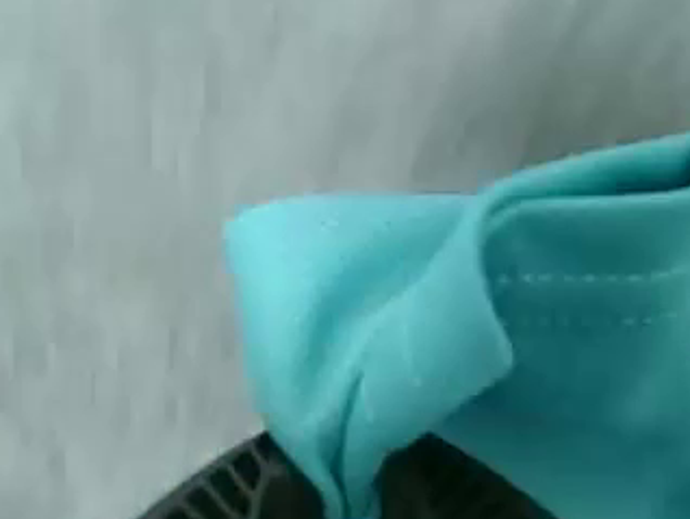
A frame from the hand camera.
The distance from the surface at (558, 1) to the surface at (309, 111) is 82mm.
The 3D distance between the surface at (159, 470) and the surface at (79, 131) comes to 110mm.
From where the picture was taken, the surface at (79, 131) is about 312mm away.
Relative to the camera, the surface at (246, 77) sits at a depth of 306mm.
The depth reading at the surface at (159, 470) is 274mm.
